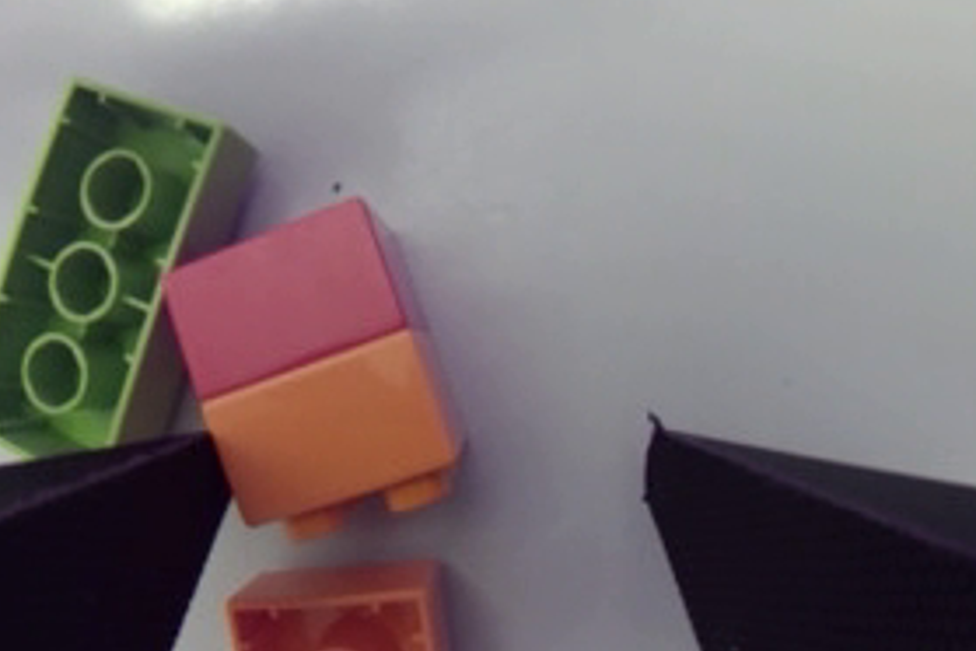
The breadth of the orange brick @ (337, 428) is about 1.9 centimeters.
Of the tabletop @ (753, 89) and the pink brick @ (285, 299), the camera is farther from the tabletop.
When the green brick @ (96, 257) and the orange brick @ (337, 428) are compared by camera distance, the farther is the green brick.
